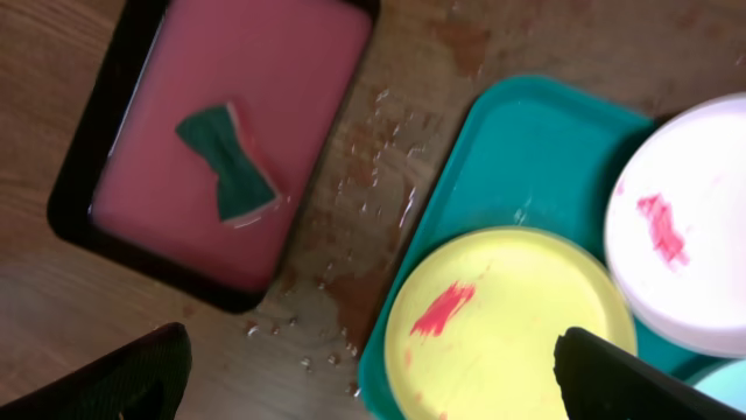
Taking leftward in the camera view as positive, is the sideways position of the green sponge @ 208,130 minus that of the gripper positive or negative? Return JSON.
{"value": "positive"}

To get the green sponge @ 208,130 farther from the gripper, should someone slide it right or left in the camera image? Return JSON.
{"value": "left"}

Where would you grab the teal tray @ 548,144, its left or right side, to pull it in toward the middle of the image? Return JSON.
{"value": "left"}

